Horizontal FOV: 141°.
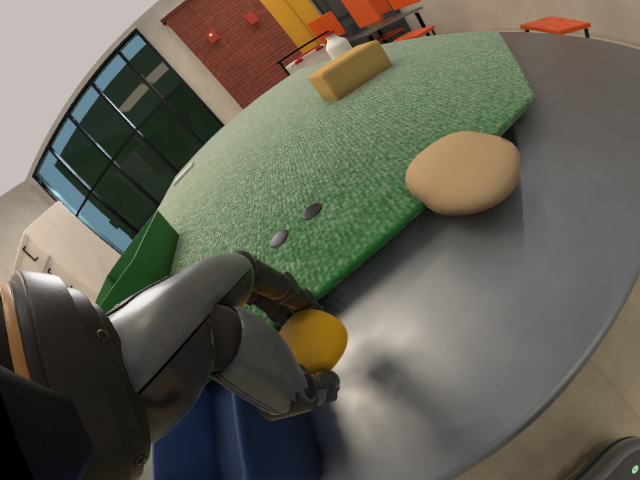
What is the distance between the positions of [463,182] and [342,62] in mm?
588

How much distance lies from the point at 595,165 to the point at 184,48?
507.6cm

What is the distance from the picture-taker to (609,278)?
0.114m

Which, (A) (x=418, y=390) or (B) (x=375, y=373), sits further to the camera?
(B) (x=375, y=373)

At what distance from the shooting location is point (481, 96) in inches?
11.88

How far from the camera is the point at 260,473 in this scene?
116 mm

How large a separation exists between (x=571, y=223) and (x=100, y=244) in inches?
151.80

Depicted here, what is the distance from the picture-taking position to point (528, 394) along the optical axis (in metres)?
0.118

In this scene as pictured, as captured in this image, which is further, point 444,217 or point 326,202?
point 326,202

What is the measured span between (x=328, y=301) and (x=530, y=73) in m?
0.567

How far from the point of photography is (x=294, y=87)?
1429mm

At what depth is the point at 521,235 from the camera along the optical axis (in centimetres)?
19.3

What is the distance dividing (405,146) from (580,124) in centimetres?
27.0

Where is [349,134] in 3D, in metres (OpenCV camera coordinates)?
(0.055, -0.198, 0.458)

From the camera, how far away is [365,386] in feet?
0.653

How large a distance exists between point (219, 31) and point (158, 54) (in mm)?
1097

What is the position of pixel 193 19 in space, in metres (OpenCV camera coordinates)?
(-2.084, -3.633, 2.812)

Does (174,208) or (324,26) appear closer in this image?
(174,208)

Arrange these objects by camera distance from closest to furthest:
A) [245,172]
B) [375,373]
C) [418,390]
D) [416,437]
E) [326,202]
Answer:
[416,437], [418,390], [375,373], [326,202], [245,172]

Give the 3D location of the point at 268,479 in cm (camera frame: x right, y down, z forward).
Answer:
(-3.4, 15.7, 11.6)

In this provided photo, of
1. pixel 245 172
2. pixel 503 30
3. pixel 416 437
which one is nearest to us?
pixel 416 437

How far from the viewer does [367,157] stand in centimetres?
36.7

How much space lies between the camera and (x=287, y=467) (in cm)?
13.6
